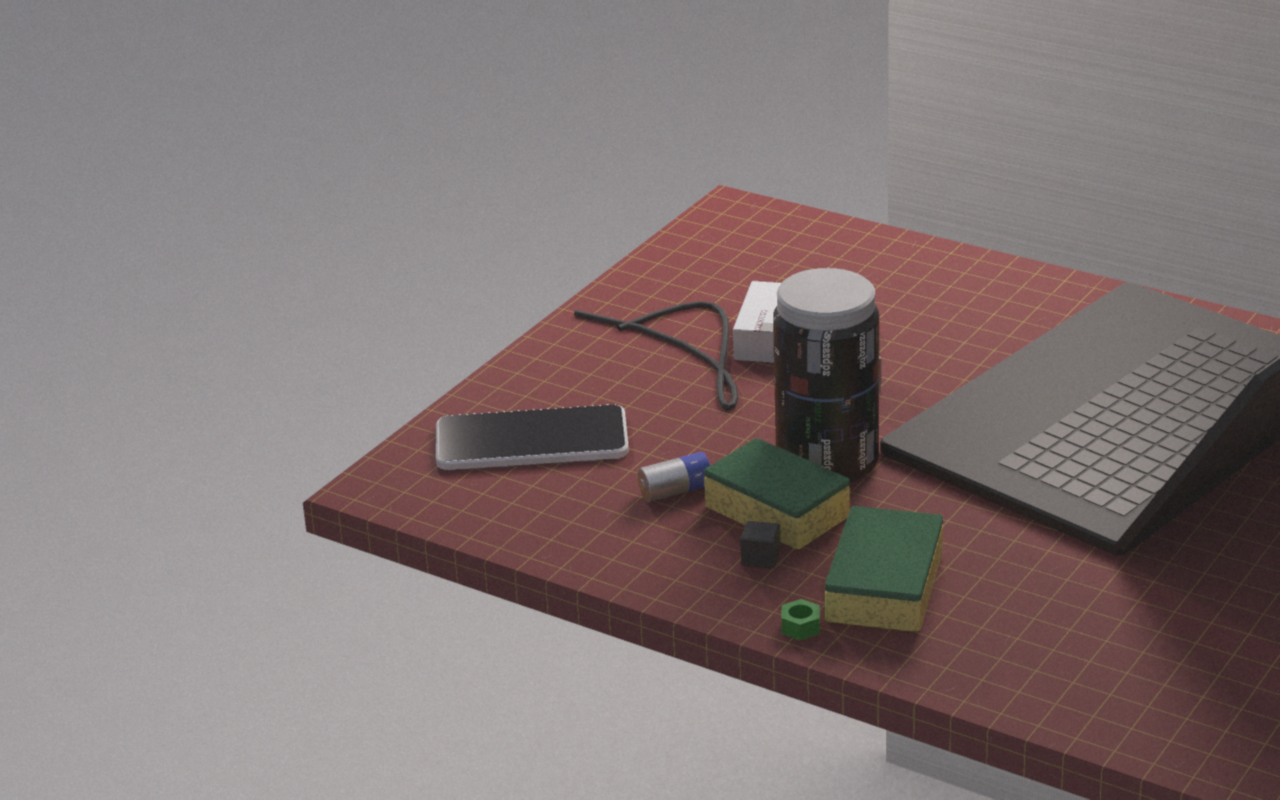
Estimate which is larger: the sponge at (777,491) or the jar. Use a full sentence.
Comparing the real dimensions of the sponge at (777,491) and the jar, the bigger is the jar.

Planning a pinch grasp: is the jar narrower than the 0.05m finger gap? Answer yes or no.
no

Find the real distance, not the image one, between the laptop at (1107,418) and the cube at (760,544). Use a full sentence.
Going straight from the laptop at (1107,418) to the cube at (760,544) covers 0.31m.

